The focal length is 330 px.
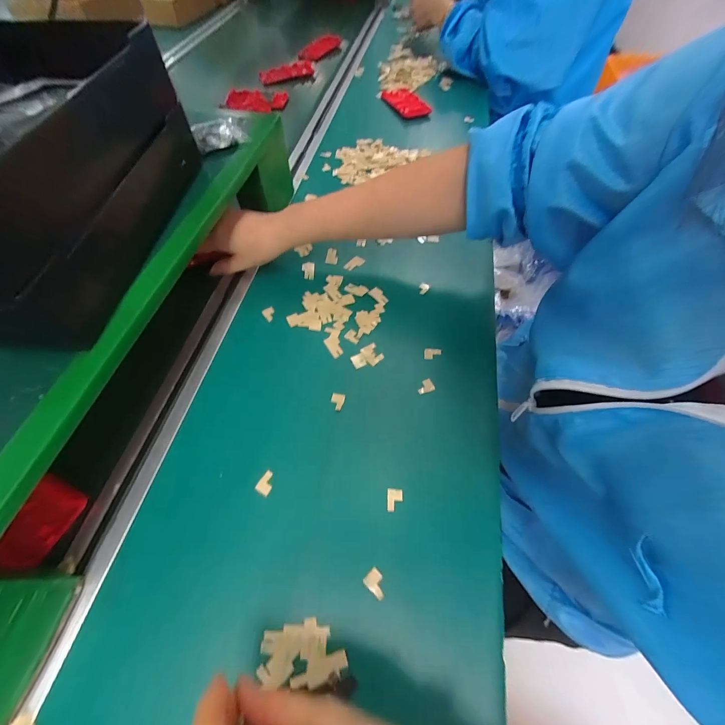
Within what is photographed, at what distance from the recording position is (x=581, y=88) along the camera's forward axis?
73.5cm

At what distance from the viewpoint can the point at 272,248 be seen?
1.225ft

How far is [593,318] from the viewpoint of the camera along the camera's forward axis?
0.836ft

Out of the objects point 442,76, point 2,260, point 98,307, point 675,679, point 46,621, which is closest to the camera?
point 675,679

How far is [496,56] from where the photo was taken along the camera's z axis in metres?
0.641

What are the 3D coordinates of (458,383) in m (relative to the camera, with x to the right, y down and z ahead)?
(0.113, 0.025, 0.386)

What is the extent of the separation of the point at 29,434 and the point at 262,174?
35.5cm

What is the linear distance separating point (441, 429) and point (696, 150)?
0.301m

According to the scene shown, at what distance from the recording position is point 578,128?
0.802ft

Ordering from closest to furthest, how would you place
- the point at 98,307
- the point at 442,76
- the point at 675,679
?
1. the point at 675,679
2. the point at 98,307
3. the point at 442,76

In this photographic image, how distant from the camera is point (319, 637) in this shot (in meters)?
0.235

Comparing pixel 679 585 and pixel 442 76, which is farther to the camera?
pixel 442 76

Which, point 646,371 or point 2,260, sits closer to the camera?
point 646,371

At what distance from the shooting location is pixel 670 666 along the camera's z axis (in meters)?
0.174

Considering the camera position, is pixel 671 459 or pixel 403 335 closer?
pixel 671 459

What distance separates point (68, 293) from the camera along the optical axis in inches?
14.44

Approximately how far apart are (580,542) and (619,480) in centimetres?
5.9

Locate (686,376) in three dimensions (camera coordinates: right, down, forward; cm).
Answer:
(19.1, 0.8, 19.4)

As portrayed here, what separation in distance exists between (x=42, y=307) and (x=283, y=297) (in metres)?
0.262

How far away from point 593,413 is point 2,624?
1.291ft

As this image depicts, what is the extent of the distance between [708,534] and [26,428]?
411 millimetres

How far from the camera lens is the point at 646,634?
189 millimetres

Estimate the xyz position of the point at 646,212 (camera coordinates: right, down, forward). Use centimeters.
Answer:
(19.6, -10.4, 22.7)
